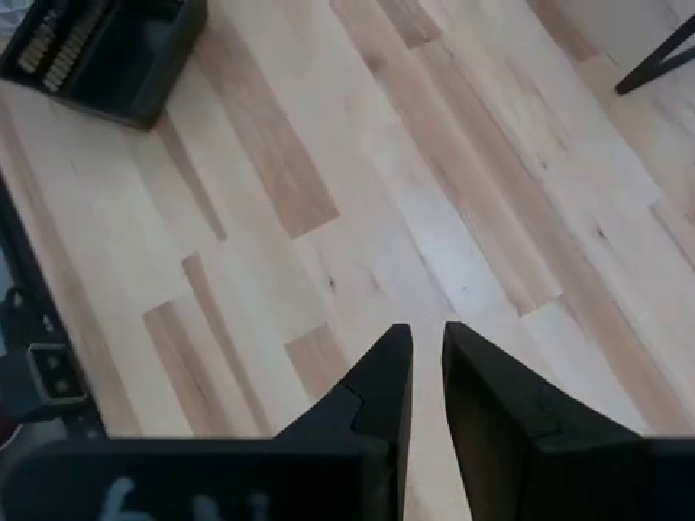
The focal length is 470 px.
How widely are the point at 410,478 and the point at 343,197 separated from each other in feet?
0.744

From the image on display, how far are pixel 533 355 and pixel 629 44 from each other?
0.318 m

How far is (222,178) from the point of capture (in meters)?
0.406

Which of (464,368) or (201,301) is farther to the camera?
(201,301)

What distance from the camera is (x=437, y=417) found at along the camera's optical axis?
1.164 feet

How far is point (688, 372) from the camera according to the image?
1.180 feet

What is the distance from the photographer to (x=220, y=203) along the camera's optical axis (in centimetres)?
40.0

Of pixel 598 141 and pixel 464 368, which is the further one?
pixel 598 141

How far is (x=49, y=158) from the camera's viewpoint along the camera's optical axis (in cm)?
41.2

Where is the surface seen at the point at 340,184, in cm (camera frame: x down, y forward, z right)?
(-6.4, 40.3, -0.5)

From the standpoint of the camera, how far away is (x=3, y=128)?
0.420m

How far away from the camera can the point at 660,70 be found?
1.398ft

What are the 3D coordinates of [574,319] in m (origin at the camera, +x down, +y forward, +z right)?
(0.048, 0.371, 0.185)

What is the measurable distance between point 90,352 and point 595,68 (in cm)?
50.2

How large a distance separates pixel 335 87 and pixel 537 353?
11.35 inches

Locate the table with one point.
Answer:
(420,340)

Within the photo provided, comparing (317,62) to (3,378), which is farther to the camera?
(317,62)

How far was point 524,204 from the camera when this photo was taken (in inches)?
15.63
